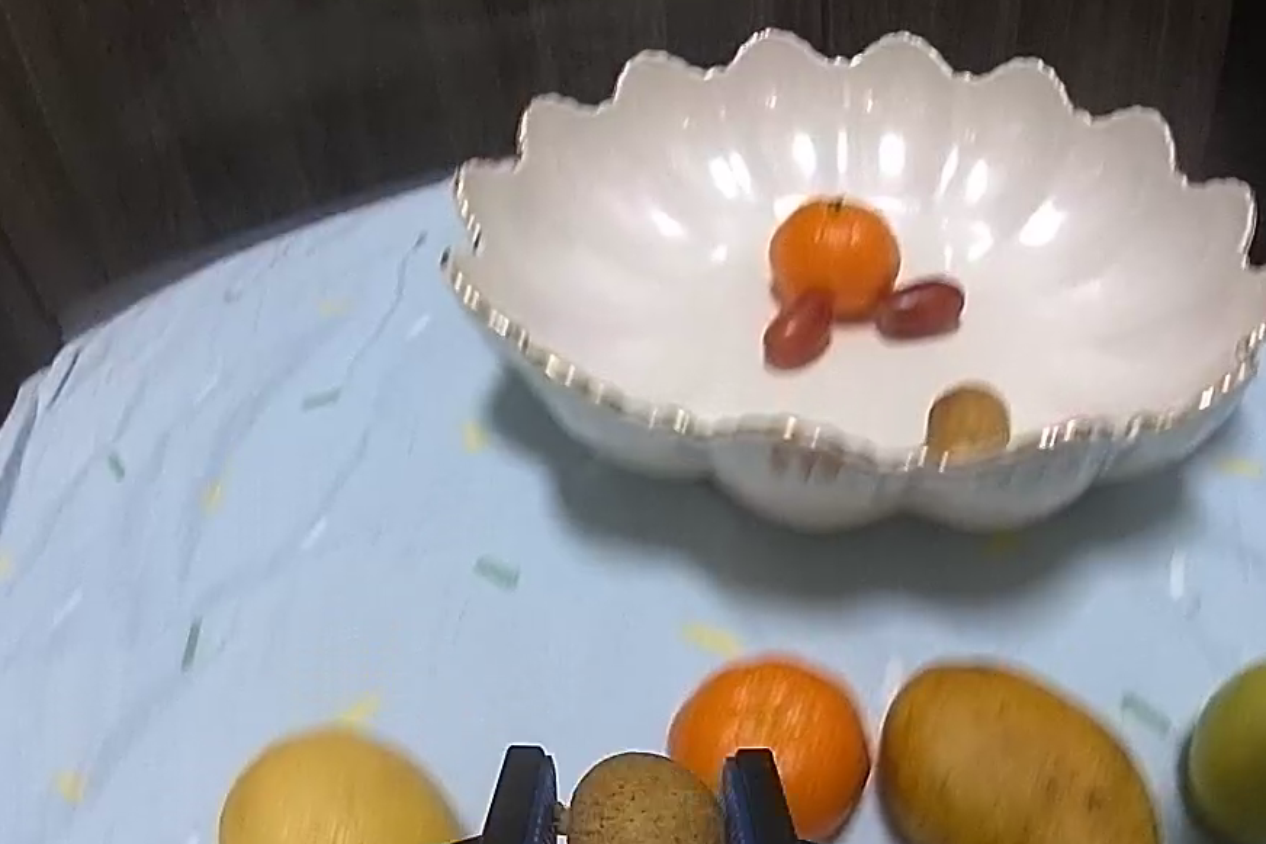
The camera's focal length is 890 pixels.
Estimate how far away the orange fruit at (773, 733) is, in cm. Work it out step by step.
Physical span: about 4.2 cm
Edges: (694, 692), (865, 781)
Span in the image = sqrt((865 - 694)^2 + (781 - 692)^2) = 193 px
Depth = focal length * physical span / span in the image = 890 * 4.2 / 193 = 19.4 cm
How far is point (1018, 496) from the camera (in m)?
0.202
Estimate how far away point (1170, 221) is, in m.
0.280
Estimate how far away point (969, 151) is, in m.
0.344
